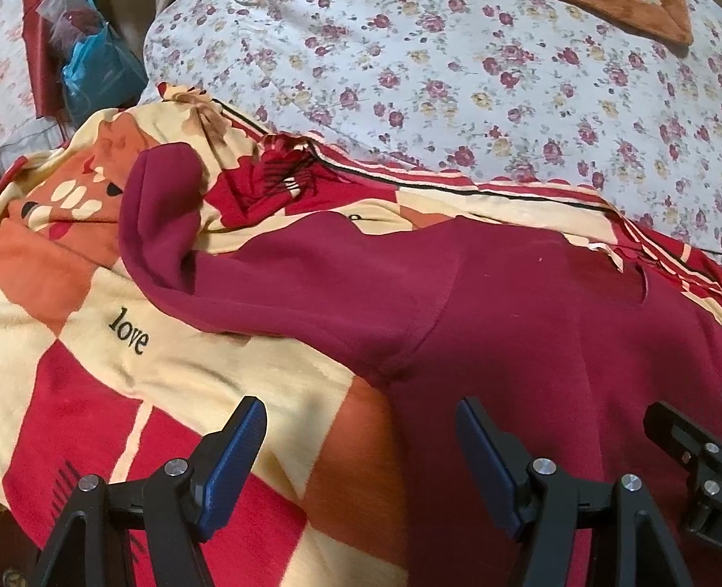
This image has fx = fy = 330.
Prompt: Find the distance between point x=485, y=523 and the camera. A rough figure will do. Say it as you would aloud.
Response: Four inches

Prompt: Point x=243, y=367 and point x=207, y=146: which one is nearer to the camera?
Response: Point x=243, y=367

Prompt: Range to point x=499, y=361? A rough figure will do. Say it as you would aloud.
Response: Seven inches

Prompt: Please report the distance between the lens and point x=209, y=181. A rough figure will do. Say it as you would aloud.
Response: Thirteen inches

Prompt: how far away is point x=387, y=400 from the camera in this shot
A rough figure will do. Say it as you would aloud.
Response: Seven inches

